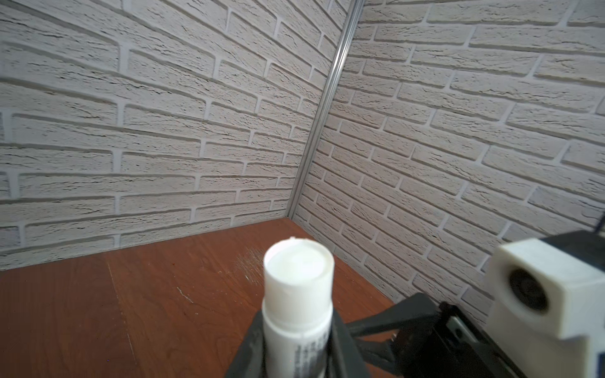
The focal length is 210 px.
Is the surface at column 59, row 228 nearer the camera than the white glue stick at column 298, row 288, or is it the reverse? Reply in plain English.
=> Of the surface at column 59, row 228 and the white glue stick at column 298, row 288, the shallower in depth is the white glue stick at column 298, row 288.
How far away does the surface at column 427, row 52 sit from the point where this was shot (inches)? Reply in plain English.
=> The surface at column 427, row 52 has a depth from the camera of 23.0 inches.
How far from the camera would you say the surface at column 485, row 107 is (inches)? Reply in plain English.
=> The surface at column 485, row 107 lies at roughly 20.3 inches from the camera.
